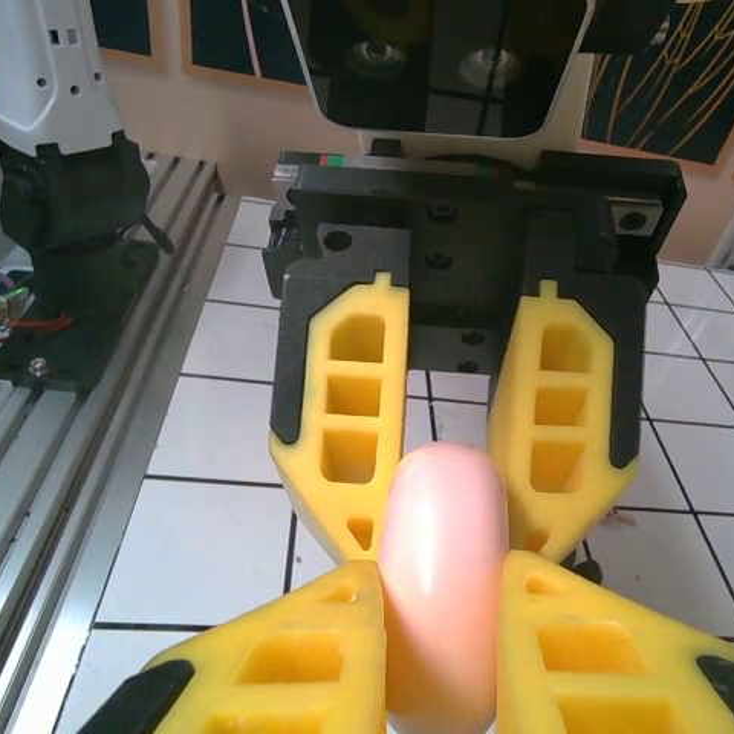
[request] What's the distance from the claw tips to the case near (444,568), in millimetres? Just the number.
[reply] 13
